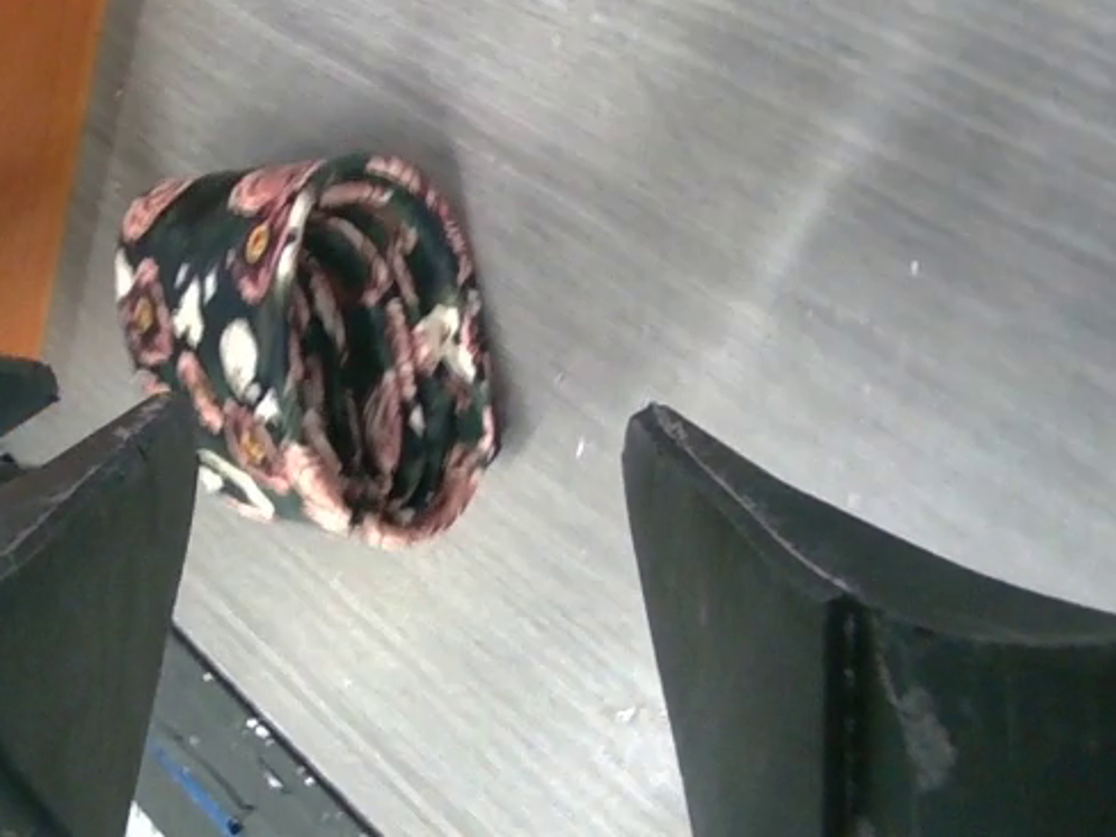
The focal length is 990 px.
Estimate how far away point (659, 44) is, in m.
0.194
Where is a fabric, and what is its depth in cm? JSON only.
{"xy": [293, 266], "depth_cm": 19.8}
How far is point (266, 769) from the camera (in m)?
0.351
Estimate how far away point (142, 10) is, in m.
0.281
